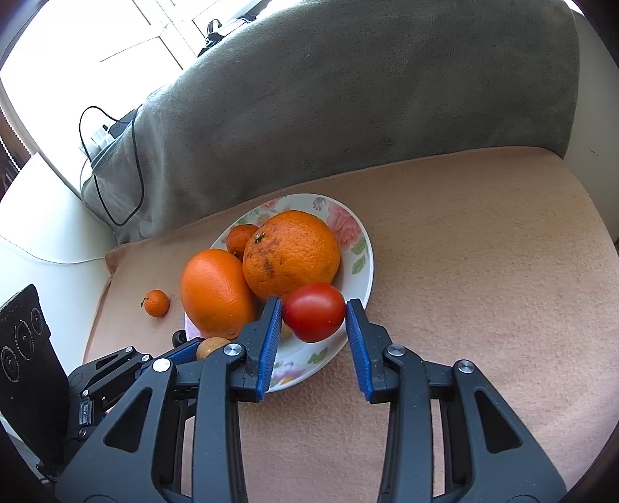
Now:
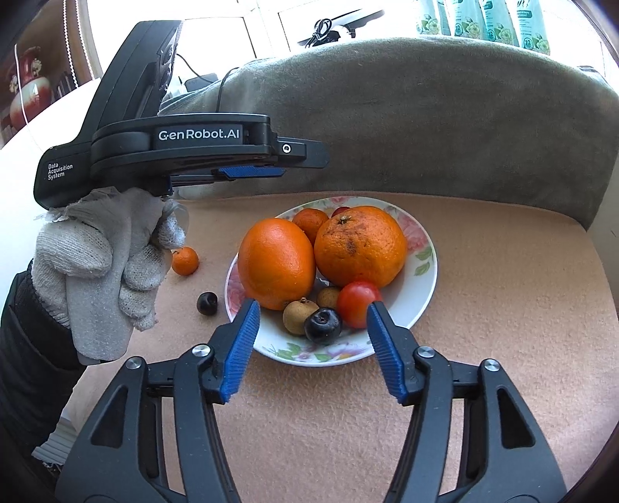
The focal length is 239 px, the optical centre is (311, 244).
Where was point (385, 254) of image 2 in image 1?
[305, 266]
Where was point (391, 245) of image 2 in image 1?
[311, 253]
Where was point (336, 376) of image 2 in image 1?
[296, 392]
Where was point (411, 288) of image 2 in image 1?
[351, 290]
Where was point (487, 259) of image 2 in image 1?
[442, 228]
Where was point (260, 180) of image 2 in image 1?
[197, 205]
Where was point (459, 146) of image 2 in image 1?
[378, 107]
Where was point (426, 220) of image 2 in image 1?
[365, 199]
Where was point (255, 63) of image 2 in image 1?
[152, 96]
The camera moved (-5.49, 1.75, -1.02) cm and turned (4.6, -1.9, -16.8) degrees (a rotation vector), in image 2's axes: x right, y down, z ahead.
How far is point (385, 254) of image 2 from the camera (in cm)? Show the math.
Same point in image 1: (305, 266)
Lens distortion: small
With the camera's turn undone = (305, 266) rotated by (-4.6, 1.9, 16.8) degrees = (304, 284)
Parallax in x = 304 - 385 = -81 px
Pixels from centre = 304 - 311 = -7 px
Depth = (focal length · move right - pixels from centre · move ahead) / parallax = (239 · (-5.49) - (-7) · (-1.02)) / (-81) = (-1312.11 - 7.14) / (-81) = -1319.25 / (-81) = 16.3 cm
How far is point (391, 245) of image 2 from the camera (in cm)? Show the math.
Same point in image 1: (311, 253)
Lens distortion: small
With the camera's turn undone = (311, 253) rotated by (-4.6, 1.9, 16.8) degrees = (313, 273)
Parallax in x = 313 - 391 = -78 px
Pixels from centre = 313 - 311 = 2 px
Depth = (focal length · move right - pixels from centre · move ahead) / parallax = (239 · (-5.49) - 2 · (-1.02)) / (-78) = (-1312.11 - (-2.04)) / (-78) = -1310.07 / (-78) = 16.8 cm
